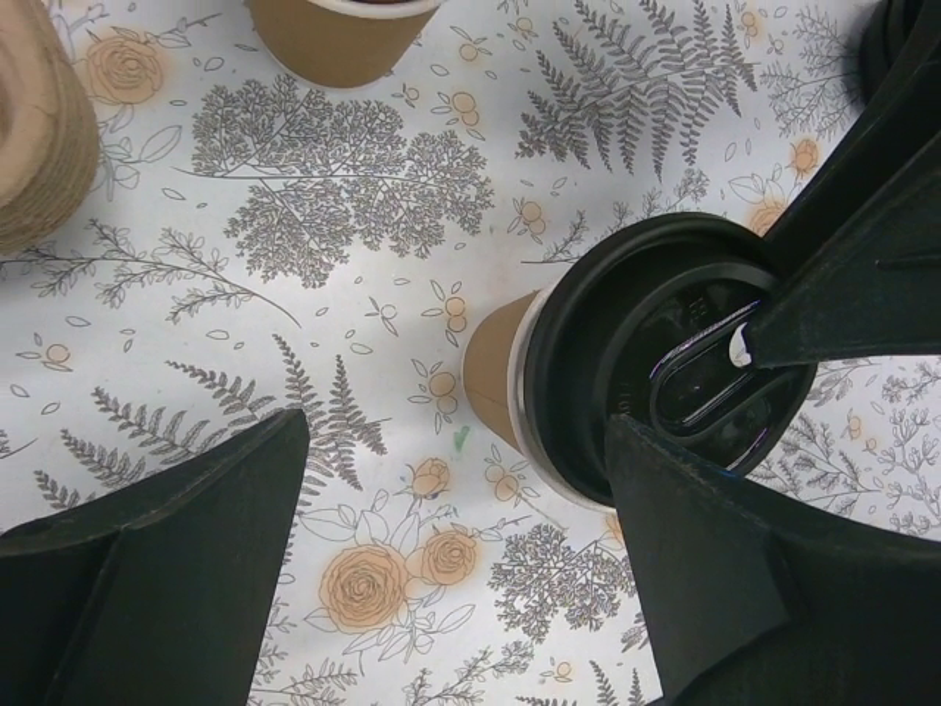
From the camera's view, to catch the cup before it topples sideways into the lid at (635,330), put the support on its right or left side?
Right.

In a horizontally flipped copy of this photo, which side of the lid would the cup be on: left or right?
Right.

